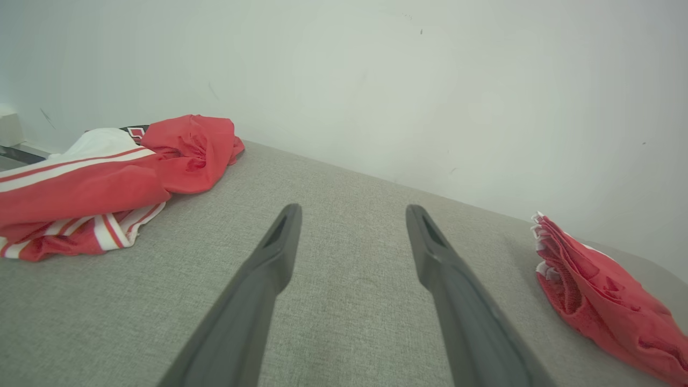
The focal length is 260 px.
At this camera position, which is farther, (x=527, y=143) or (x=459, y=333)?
(x=527, y=143)

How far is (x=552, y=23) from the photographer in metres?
0.463

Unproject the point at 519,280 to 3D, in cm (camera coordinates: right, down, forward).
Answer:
(19.6, 10.6, 29.0)

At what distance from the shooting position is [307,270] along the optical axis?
0.233m

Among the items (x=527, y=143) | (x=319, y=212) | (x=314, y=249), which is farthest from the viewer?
(x=527, y=143)

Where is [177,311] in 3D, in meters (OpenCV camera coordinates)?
(-0.116, 0.088, 0.180)

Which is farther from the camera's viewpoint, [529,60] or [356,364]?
[529,60]

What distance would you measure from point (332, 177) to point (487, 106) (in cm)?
37.5

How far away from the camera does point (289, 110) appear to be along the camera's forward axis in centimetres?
58.3

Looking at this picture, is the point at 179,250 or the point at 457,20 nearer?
the point at 179,250

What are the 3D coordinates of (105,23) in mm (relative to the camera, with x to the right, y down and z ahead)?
(-505, -342, 531)

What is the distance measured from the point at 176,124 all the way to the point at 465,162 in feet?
1.838

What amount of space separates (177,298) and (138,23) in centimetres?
61.7

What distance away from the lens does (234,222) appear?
0.264m

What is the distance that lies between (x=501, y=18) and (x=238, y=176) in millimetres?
529

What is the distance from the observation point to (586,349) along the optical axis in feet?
0.746

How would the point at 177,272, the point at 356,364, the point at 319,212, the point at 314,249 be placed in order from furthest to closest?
the point at 319,212 → the point at 314,249 → the point at 177,272 → the point at 356,364

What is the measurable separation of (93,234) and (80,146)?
0.123m

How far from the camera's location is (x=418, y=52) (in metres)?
0.507

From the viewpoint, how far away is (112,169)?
228mm

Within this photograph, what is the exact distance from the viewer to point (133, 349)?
15.6 centimetres

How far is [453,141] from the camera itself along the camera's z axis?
1.905 ft

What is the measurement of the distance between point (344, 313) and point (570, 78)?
0.616 metres
